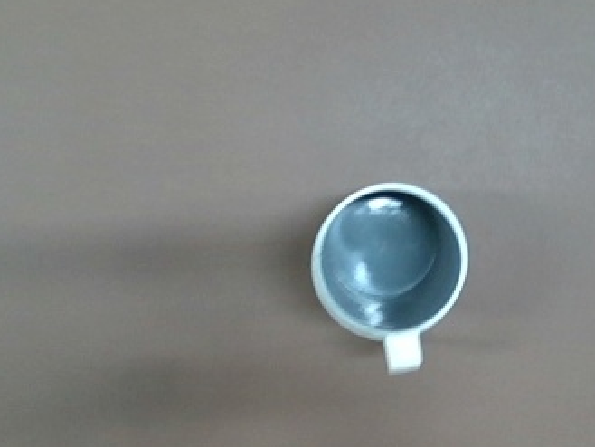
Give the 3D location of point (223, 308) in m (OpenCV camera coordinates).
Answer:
(-0.049, 0.058, 0.473)

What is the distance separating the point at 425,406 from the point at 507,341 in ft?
0.233

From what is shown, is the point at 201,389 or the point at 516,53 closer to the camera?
the point at 516,53

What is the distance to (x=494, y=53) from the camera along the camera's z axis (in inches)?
17.53

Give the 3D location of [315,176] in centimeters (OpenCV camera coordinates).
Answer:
(1.3, -3.0, 46.1)

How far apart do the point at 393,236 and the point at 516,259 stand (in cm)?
8.3

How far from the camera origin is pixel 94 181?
0.474 m

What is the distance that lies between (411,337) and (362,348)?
0.056 metres

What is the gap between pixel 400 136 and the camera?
17.89 inches

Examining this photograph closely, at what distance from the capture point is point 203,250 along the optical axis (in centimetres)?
47.1

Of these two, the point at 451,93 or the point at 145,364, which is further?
the point at 145,364

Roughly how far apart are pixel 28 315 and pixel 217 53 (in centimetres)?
21.6

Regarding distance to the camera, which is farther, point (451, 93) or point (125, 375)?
point (125, 375)

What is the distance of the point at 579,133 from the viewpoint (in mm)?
443

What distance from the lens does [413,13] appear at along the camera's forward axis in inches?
17.65

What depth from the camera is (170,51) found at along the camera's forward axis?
1.522 ft

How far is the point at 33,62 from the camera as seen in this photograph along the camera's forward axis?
47.3cm

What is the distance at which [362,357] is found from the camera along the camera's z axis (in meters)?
0.466

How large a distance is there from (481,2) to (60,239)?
31.2 cm

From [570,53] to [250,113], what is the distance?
20.6 cm

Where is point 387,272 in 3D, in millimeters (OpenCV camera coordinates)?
(60, 33, 457)
